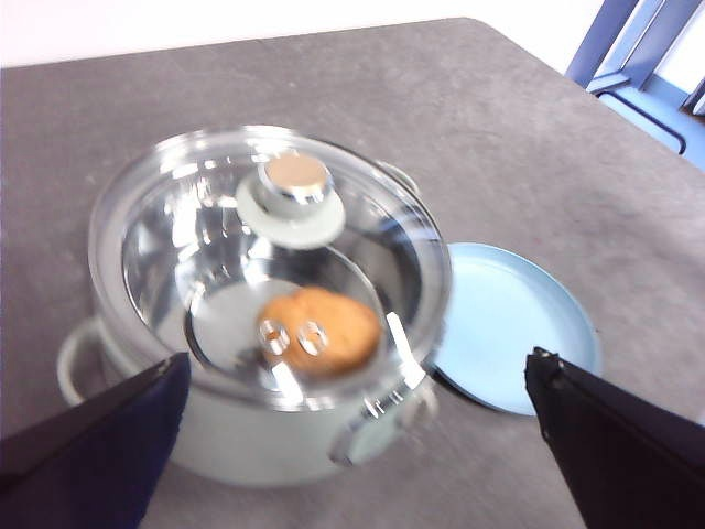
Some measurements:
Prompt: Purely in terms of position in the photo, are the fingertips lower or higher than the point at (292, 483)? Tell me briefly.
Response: The fingertips are higher in the photo.

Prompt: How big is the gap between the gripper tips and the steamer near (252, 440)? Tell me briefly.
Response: Looks like 185 mm.

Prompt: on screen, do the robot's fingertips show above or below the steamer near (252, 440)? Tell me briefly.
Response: The robot's fingertips appear above the steamer near (252, 440) in the picture.

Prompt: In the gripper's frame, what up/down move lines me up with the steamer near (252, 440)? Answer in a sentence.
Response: It's 125 mm down in the gripper's frame.

